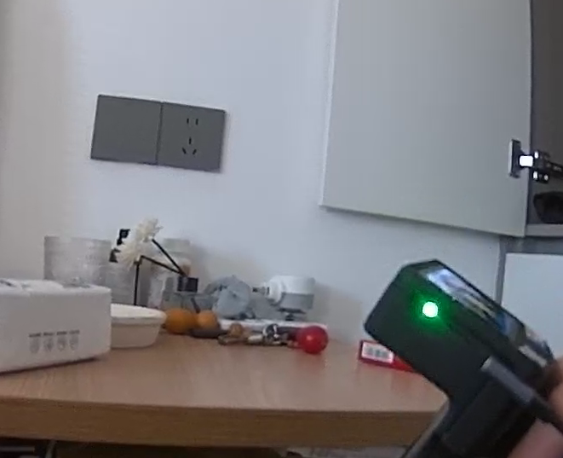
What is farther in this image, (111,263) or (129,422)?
(111,263)

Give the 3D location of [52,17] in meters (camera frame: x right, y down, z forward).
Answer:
(-0.297, -0.287, 0.765)

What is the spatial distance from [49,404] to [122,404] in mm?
42

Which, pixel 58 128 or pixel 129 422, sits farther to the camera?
pixel 58 128

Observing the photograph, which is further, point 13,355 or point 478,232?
point 478,232

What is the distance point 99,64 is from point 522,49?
66.1 cm

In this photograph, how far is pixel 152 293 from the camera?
29.55 inches

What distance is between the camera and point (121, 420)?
1.128 ft

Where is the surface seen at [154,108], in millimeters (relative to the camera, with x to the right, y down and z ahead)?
(-164, -160, 807)

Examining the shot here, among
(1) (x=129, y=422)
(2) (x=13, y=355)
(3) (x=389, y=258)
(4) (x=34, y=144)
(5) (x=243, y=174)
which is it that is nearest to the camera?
(1) (x=129, y=422)

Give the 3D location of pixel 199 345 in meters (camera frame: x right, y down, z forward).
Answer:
(-0.082, 0.116, 0.619)

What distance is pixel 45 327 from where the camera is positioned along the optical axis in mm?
407

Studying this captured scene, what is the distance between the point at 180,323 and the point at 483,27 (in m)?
0.663

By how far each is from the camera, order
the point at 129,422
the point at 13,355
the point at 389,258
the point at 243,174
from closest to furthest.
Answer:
the point at 129,422 → the point at 13,355 → the point at 243,174 → the point at 389,258

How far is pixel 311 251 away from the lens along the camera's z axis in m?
0.873

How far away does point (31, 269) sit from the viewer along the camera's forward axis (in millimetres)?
752

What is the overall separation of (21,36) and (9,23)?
0.026m

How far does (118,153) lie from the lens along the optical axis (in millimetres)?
790

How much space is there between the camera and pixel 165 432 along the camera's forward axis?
352mm

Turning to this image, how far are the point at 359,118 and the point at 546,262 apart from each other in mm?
343

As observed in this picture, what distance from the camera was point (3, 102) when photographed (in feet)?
2.443

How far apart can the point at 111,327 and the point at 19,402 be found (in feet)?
0.662

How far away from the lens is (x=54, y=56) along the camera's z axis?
2.515 feet
